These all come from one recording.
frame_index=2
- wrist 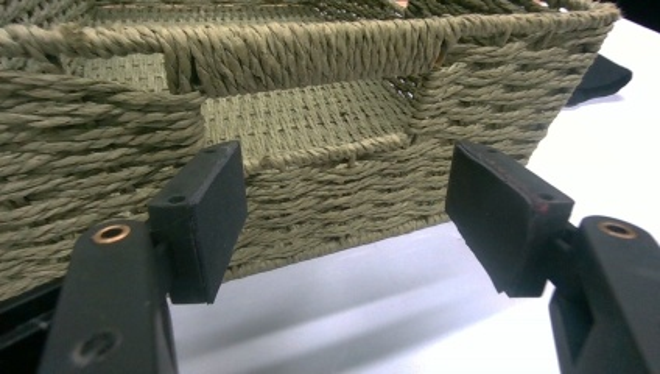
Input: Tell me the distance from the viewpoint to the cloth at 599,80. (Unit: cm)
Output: 33.7 centimetres
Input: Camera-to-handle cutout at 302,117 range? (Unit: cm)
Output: 26.4 centimetres
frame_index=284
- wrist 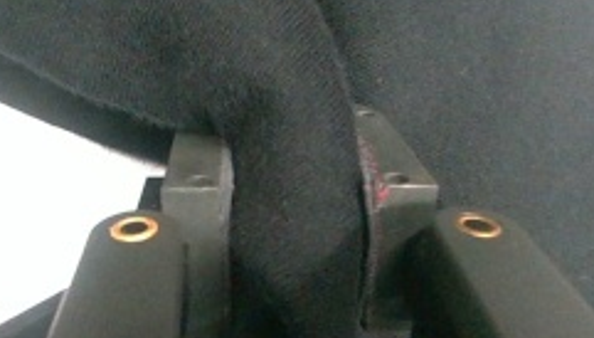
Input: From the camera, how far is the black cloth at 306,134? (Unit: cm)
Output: 8.7 centimetres
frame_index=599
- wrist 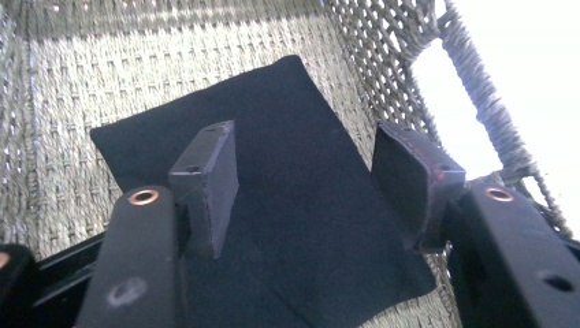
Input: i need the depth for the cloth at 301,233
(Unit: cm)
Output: 20.7 centimetres
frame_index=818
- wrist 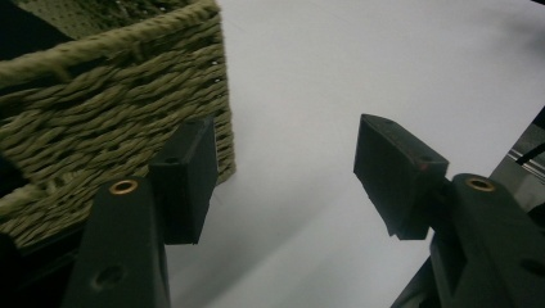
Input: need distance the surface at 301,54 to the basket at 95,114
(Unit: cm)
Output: 23.4 centimetres
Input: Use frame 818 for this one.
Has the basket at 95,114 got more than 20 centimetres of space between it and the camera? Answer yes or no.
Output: no
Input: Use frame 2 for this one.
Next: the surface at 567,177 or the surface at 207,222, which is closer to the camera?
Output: the surface at 207,222
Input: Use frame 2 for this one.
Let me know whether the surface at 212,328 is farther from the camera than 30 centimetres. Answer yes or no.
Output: no
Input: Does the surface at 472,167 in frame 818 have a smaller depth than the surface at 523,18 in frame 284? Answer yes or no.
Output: no
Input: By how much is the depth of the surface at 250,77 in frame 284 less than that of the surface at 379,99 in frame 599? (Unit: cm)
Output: 14.7 centimetres
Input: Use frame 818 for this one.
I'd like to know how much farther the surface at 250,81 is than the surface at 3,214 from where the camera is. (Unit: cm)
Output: 15.7 centimetres
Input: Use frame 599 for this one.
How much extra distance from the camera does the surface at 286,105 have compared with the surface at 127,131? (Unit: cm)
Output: 3.1 centimetres
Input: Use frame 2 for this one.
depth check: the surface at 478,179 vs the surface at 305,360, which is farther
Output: the surface at 305,360
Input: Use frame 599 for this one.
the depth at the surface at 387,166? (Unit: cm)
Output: 10.2 centimetres
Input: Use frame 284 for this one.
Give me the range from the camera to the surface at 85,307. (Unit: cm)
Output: 5.8 centimetres
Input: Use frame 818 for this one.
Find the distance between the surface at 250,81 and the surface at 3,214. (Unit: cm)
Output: 19.9 centimetres
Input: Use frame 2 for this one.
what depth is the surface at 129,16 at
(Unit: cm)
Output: 36.7 centimetres
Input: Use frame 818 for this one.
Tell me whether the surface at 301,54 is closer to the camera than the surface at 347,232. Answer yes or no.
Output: no
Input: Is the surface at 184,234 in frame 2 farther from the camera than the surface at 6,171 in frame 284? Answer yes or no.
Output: no
